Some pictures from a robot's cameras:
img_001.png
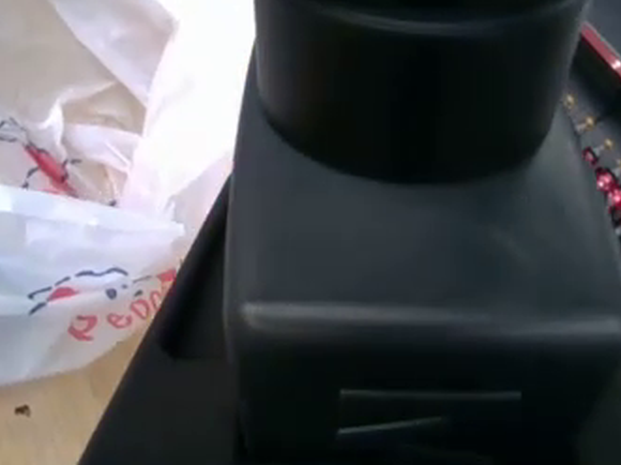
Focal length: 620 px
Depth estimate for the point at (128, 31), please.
0.370 meters
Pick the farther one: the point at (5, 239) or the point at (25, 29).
The point at (25, 29)
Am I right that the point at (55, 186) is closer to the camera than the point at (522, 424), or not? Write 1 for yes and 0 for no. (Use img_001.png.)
0
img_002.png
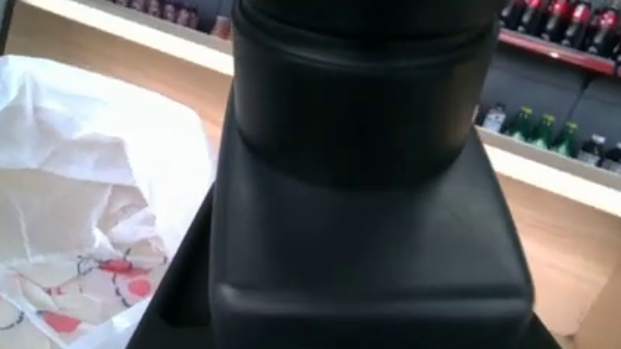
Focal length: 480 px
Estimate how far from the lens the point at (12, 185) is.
0.400 meters
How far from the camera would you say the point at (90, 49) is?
0.601 meters
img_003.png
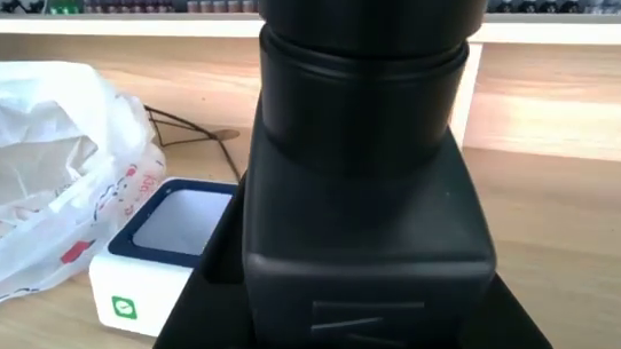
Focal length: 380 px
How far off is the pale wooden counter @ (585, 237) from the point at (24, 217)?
0.568 meters
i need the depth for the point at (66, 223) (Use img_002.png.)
0.404 meters
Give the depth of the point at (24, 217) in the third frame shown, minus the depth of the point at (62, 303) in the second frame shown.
0.061 meters
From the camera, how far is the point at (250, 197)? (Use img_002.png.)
0.064 meters
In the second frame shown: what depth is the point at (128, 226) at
0.423 meters
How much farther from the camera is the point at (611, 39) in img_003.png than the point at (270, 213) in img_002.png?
0.275 meters
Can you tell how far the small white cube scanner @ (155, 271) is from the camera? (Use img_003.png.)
0.233 meters
